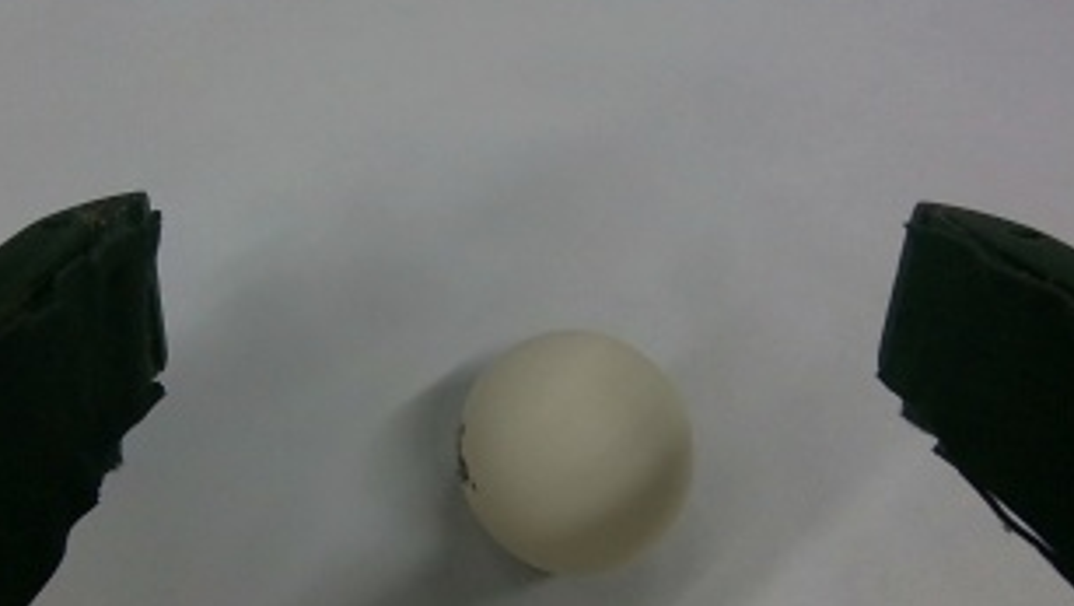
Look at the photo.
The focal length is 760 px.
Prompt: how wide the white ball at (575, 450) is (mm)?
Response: 38 mm

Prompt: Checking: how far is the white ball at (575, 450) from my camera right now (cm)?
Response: 11.8 cm

